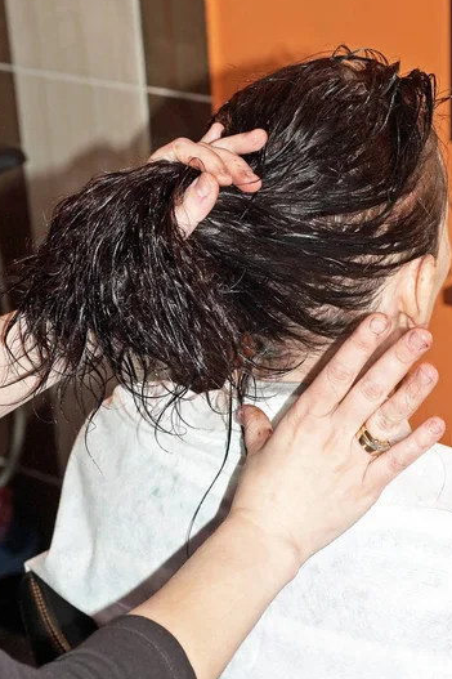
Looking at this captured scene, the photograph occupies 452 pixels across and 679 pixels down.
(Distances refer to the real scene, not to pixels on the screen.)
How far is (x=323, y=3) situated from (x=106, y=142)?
71cm

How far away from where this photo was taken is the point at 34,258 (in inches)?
48.9

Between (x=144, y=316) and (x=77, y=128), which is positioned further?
(x=77, y=128)

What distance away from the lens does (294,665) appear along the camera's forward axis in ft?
4.28

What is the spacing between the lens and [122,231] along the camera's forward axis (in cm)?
112

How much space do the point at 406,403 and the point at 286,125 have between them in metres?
0.36

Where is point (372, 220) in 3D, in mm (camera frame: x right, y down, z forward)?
(163, -132, 1232)

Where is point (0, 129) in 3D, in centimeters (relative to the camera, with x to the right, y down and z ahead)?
(-53, -50, 263)

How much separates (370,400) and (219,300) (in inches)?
8.2

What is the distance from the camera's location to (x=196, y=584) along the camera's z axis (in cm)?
100

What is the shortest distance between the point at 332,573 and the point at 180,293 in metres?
0.40

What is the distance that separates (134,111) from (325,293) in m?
1.24

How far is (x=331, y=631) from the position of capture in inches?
50.6

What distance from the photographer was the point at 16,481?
3.00 m

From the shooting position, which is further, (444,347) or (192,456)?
(444,347)

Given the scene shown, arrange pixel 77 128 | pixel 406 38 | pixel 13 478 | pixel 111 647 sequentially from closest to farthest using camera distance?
pixel 111 647 < pixel 406 38 < pixel 77 128 < pixel 13 478

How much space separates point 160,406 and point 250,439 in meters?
0.26

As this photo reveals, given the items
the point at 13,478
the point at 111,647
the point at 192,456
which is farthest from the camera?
the point at 13,478

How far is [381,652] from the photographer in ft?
4.10

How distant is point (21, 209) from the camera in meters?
2.71

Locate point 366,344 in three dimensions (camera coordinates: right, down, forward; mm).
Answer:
(134, 5, 1054)

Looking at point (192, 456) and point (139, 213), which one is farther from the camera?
point (192, 456)

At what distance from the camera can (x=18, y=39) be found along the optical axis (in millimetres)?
2501
